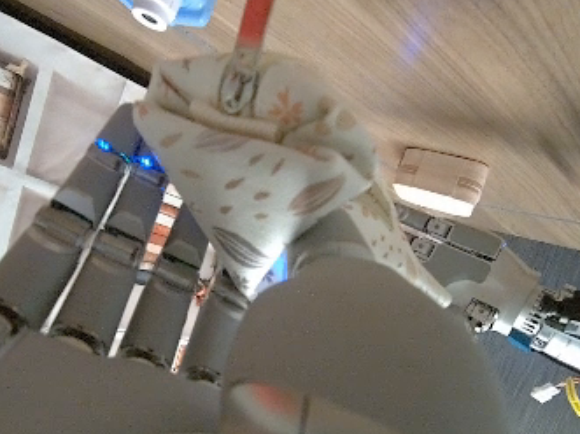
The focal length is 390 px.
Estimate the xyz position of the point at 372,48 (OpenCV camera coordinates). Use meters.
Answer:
(0.060, -0.122, 0.345)

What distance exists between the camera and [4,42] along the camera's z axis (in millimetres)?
469

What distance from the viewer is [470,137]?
0.47m

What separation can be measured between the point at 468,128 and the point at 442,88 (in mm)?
82

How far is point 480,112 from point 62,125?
0.52m

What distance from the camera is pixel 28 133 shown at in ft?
1.68

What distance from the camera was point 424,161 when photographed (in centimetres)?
54.6

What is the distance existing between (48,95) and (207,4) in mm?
351

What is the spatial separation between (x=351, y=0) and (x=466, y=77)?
115 mm

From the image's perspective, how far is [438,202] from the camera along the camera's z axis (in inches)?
22.10

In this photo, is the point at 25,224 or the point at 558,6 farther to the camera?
the point at 25,224

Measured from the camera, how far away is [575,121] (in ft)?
1.20

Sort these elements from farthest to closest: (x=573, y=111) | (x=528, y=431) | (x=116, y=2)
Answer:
(x=528, y=431), (x=116, y=2), (x=573, y=111)

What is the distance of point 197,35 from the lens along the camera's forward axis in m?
0.42

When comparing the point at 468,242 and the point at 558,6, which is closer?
the point at 558,6

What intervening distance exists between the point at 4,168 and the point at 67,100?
130mm

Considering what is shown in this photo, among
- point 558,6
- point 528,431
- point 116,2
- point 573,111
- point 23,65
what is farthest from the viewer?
point 528,431

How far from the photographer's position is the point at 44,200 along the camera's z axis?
21.08 inches

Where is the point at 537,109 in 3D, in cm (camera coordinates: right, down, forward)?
(18.9, -7.6, 36.8)

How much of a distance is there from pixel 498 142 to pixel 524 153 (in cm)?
2.9

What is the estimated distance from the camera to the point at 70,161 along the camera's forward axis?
1.804 feet

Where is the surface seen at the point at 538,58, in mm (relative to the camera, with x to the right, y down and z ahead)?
(153, -91, 301)
